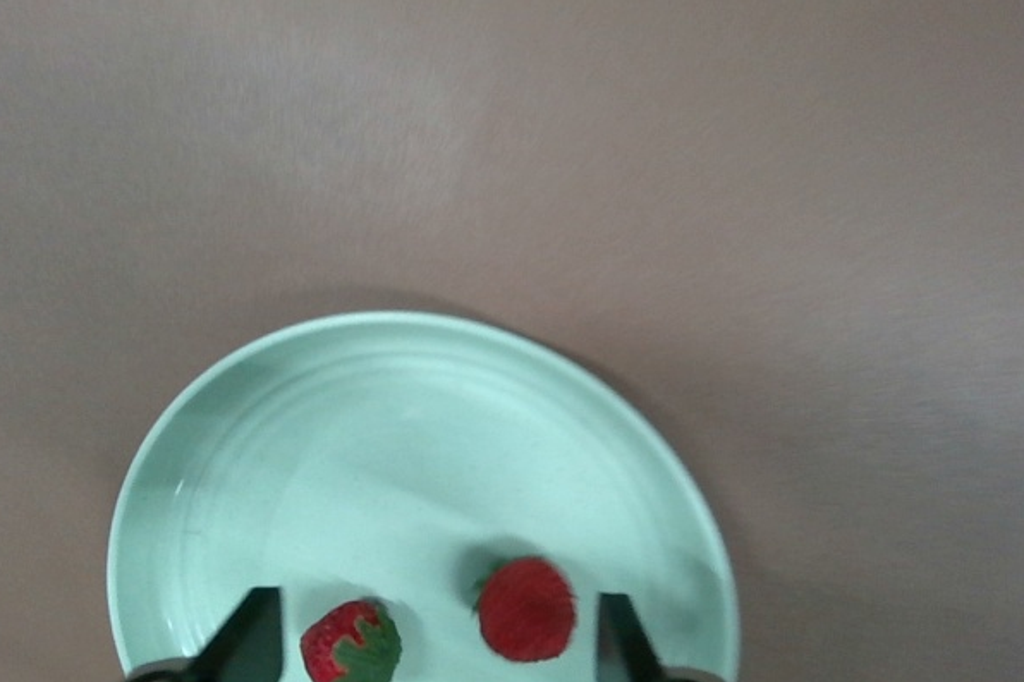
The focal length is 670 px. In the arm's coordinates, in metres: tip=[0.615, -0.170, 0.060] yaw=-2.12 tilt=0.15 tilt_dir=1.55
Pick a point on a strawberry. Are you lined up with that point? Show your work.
Strawberry: at (351, 648)
Going straight down, the gripper lands at: (472, 549)
Gap right in the image ≈ -0.036 m
Gap up in the image ≈ -0.024 m
Image right, in the arm's axes = (cos(yaw), sin(yaw)) = (cos(-2.12), sin(-2.12)) = (-0.522, -0.853)
Image up, in the arm's axes = (-sin(yaw), cos(yaw)) = (0.853, -0.522)
Move = gap right · image right + gap up · image up = -0.036 · (-0.522, -0.853) + (-0.024) · (0.853, -0.522) = (-0.002, 0.043) m
Target = tip + move = (0.615, -0.170) + (-0.002, 0.043) = (0.613, -0.127) m
Length of the move = √((-0.002)² + 0.043²) = 0.043 m
Lined up (within 0.02 m)? 0.043 ≥ 0.02, so no
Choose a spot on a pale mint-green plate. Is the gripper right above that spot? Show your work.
Pale mint-green plate: at (363, 454)
Going straight down, the gripper lands at: (472, 549)
Gap right in the image ≈ -0.036 m
Gap up in the image ≈ 0.032 m
Image right, in the arm's axes = (cos(yaw), sin(yaw)) = (cos(-2.12), sin(-2.12)) = (-0.522, -0.853)
Image up, in the arm's axes = (-sin(yaw), cos(yaw)) = (0.853, -0.522)
Move = gap right · image right + gap up · image up = -0.036 · (-0.522, -0.853) + 0.032 · (0.853, -0.522) = (0.046, 0.014) m
Target = tip + move = (0.615, -0.170) + (0.046, 0.014) = (0.661, -0.156) m
Length of the move = √(0.046² + 0.014²) = 0.048 m
Lined up (within 0.02 m)? 0.048 ≥ 0.02, so no
